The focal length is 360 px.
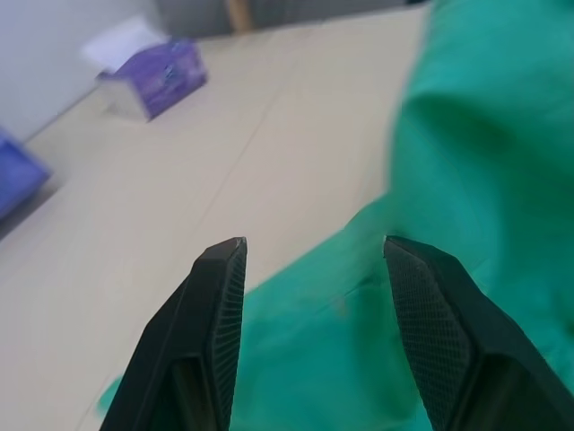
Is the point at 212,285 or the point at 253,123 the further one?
the point at 253,123

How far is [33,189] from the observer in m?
0.379

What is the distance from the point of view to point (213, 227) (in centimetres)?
28.5

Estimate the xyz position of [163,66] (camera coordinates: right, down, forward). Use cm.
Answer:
(-17.1, -20.8, 48.6)

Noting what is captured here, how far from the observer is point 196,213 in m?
0.306

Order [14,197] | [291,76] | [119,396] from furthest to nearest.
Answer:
[291,76] > [14,197] > [119,396]

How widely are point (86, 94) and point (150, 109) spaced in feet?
0.754

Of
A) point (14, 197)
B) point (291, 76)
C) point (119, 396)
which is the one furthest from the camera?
point (291, 76)

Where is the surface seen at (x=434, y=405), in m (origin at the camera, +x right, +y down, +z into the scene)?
(0.030, 0.038, 0.071)

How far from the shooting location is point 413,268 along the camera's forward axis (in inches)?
3.19

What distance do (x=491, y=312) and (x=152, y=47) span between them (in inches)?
21.58

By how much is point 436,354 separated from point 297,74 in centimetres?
47.2

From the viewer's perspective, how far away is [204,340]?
6.2cm

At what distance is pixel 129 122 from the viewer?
1.620 feet

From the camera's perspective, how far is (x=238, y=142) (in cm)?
38.4

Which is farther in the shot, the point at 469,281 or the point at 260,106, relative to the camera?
the point at 260,106

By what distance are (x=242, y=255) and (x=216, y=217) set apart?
0.202 meters

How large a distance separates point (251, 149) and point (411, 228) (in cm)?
28.5

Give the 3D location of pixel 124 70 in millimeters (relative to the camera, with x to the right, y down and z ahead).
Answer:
(-215, -193, 461)

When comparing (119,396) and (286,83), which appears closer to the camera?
(119,396)

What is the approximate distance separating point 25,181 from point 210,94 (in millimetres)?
254

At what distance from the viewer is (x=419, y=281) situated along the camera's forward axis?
0.078 meters

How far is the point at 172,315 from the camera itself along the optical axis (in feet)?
0.224
